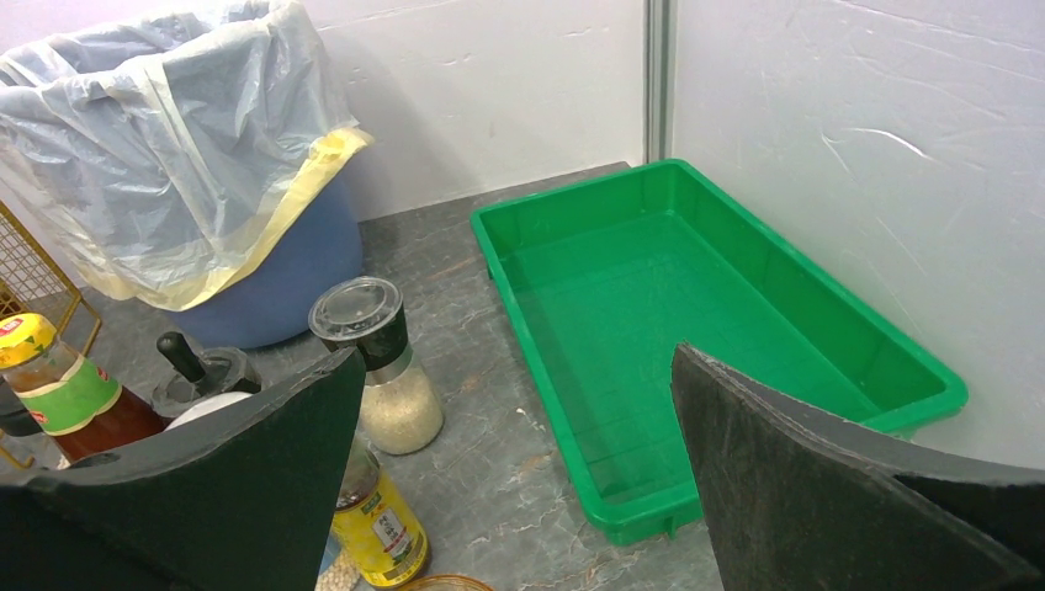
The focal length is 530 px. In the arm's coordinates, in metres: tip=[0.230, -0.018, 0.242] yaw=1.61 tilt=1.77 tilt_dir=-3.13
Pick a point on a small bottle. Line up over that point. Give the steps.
Small bottle: at (85, 409)
Spot straight below the gripper: below the picture
Error right in the picture ≈ -0.267 m
Error up in the picture ≈ 0.092 m
Picture right, in the arm's axes = (cos(yaw), sin(yaw)) = (cos(1.61), sin(1.61)) = (-0.039, 0.999)
Picture up, in the arm's axes = (-sin(yaw), cos(yaw)) = (-0.999, -0.039)
Move = error right * picture right + error up * picture up = -0.267 * (-0.039, 0.999) + 0.092 * (-0.999, -0.039) = (-0.081, -0.270) m
Target = tip + move = (0.230, -0.018) + (-0.081, -0.270) = (0.149, -0.288) m
Distance to move = sqrt((-0.081)^2 + (-0.270)^2) = 0.282 m
Lined up already (within 0.02 m)? 0.282 >= 0.02, so no
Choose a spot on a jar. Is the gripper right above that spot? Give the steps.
Jar: at (357, 319)
Spot straight below the gripper: below the picture
Error right in the picture ≈ -0.118 m
Error up in the picture ≈ 0.151 m
Picture right, in the arm's axes = (cos(yaw), sin(yaw)) = (cos(1.61), sin(1.61)) = (-0.039, 0.999)
Picture up, in the arm's axes = (-sin(yaw), cos(yaw)) = (-0.999, -0.039)
Move = error right * picture right + error up * picture up = -0.118 * (-0.039, 0.999) + 0.151 * (-0.999, -0.039) = (-0.146, -0.124) m
Target = tip + move = (0.230, -0.018) + (-0.146, -0.124) = (0.084, -0.142) m
Distance to move = sqrt((-0.146)^2 + (-0.124)^2) = 0.192 m
Lined up (within 0.02 m)? 0.192 >= 0.02, so no
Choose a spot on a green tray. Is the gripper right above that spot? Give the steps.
Green tray: at (640, 267)
Spot straight below the gripper: below the picture
Error right in the picture ≈ 0.093 m
Error up in the picture ≈ 0.340 m
Picture right, in the arm's axes = (cos(yaw), sin(yaw)) = (cos(1.61), sin(1.61)) = (-0.039, 0.999)
Picture up, in the arm's axes = (-sin(yaw), cos(yaw)) = (-0.999, -0.039)
Move = error right * picture right + error up * picture up = 0.093 * (-0.039, 0.999) + 0.340 * (-0.999, -0.039) = (-0.343, 0.080) m
Target = tip + move = (0.230, -0.018) + (-0.343, 0.080) = (-0.113, 0.062) m
Distance to move = sqrt((-0.343)^2 + 0.080^2) = 0.352 m
Lined up (within 0.02 m)? 0.352 >= 0.02, so no
